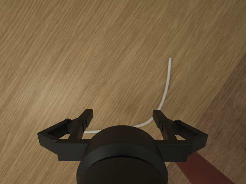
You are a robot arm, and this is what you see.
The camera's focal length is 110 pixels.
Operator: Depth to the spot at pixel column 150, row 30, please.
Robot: 0.231 meters or so.
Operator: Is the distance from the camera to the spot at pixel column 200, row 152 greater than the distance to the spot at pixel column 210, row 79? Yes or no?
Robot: Yes.
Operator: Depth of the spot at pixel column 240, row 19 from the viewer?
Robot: Approximately 0.245 meters.
